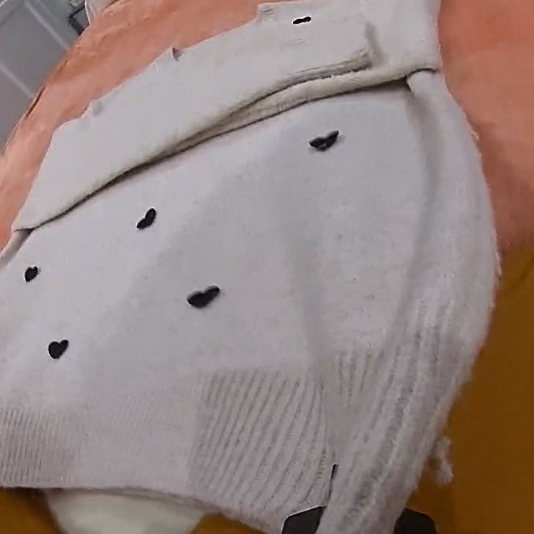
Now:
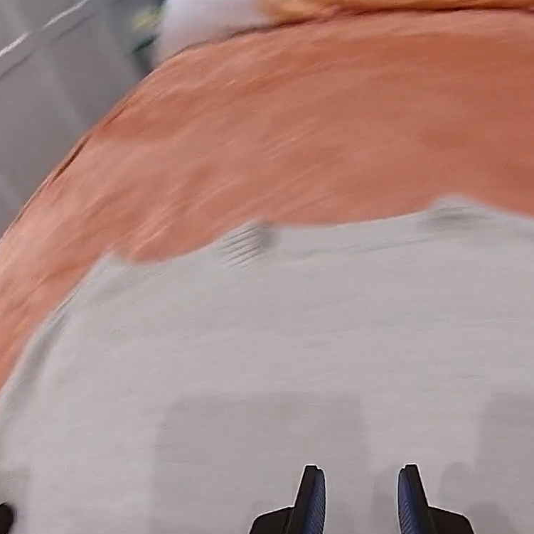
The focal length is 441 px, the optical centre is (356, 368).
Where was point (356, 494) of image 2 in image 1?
[190, 156]
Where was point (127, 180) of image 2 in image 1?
[79, 96]
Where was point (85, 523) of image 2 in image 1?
[62, 243]
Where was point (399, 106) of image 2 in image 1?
out of view
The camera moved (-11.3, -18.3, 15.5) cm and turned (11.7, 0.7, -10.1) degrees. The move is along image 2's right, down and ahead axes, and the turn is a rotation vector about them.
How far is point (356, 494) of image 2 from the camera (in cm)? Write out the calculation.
Same point in image 1: (190, 156)
Lens distortion: too large to triangulate
Estimated depth ≈ 18.5 cm
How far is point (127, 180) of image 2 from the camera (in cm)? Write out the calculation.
Same point in image 1: (79, 96)
Lens distortion: too large to triangulate
Estimated depth ≈ 42.3 cm
